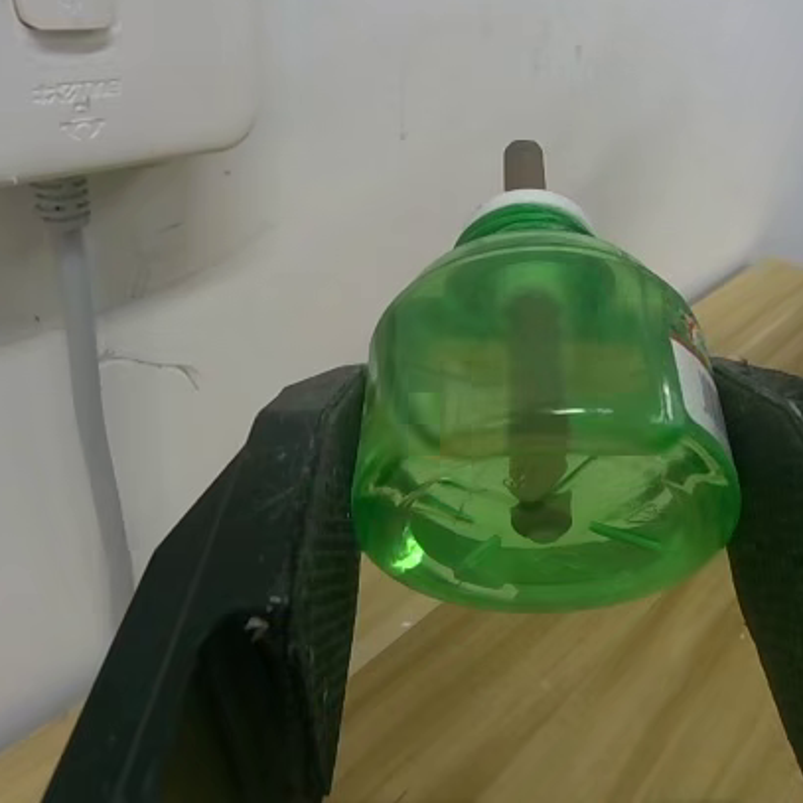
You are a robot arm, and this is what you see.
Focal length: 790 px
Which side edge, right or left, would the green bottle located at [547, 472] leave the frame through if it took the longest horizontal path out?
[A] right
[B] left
B
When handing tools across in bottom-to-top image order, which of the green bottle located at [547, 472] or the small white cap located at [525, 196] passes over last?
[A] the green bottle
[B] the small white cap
B
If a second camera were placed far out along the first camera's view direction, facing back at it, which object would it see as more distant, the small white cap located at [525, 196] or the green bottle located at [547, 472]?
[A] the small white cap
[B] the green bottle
B
